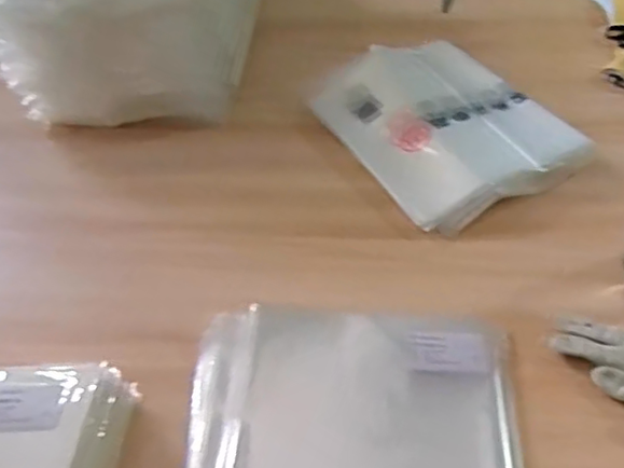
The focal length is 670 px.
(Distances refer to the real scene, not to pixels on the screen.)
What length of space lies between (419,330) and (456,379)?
5.7 cm

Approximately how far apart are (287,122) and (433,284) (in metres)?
0.34

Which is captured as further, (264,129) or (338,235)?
(264,129)

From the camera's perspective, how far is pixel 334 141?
852 mm

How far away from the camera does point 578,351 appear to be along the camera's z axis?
592 millimetres

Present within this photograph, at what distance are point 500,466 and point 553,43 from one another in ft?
2.17

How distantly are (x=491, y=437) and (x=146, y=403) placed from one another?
30.0 cm

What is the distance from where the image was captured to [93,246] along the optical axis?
2.674 feet

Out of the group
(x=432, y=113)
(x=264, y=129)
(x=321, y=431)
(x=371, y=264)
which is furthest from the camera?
(x=264, y=129)

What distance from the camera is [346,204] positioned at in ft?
2.50

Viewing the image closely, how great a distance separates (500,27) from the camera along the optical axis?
3.314ft

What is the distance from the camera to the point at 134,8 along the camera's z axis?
0.78m

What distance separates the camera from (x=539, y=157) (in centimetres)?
75.0

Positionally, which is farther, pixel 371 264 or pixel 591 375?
pixel 371 264

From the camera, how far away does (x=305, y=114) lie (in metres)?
0.92

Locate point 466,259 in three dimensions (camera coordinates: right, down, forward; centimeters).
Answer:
(16.3, 2.7, 70.9)

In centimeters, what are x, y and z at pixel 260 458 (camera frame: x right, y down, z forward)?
(-4.1, 17.8, 54.1)

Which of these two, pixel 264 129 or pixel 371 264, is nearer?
pixel 371 264

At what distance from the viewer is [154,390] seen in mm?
627

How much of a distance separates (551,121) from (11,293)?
0.69 meters

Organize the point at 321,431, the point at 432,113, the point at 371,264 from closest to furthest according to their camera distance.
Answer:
the point at 321,431 < the point at 371,264 < the point at 432,113

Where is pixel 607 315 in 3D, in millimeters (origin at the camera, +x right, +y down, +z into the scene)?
(283, 78, 640)

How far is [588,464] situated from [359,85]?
0.54 m
